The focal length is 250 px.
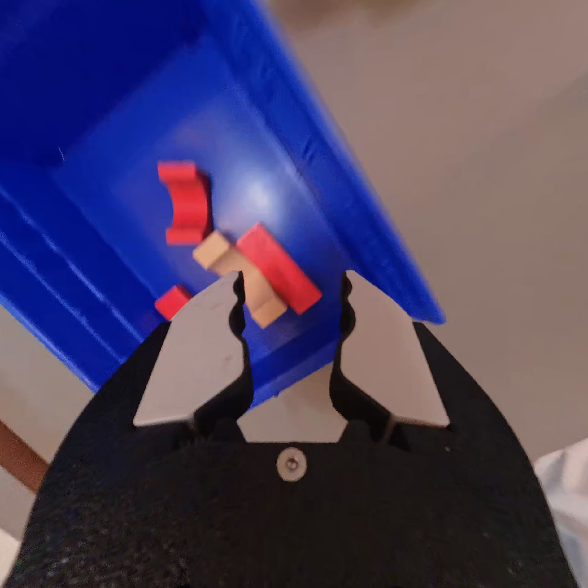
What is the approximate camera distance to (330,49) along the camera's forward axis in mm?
204

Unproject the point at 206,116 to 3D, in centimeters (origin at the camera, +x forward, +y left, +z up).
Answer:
(21.3, 7.5, 15.1)

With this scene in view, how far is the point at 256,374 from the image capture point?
0.821ft

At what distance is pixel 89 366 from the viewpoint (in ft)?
0.547

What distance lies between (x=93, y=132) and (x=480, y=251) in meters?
0.370

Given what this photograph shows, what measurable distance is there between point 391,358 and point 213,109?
24.3 centimetres

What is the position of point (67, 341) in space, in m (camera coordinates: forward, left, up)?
(0.164, 0.149, -0.032)

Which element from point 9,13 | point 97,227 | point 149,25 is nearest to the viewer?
point 9,13

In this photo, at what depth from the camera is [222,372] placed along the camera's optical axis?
7.2 centimetres

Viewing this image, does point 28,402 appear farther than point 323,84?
Yes

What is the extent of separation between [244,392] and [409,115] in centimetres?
25.9

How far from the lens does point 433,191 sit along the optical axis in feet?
0.759

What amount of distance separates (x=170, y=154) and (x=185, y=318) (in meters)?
0.196

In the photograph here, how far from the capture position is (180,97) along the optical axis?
0.209 meters

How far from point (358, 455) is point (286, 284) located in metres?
0.189

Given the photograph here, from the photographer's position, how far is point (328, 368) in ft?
0.909

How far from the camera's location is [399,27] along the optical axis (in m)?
0.200

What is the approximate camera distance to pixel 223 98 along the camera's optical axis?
21.0 cm

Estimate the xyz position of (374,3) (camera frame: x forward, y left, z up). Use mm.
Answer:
(196, -63, 228)

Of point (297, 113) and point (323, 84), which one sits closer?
point (297, 113)

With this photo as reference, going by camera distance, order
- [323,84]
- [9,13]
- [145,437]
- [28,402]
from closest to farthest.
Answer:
[145,437], [9,13], [323,84], [28,402]

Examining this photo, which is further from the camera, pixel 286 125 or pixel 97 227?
pixel 97 227

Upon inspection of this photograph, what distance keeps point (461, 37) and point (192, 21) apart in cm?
21.3
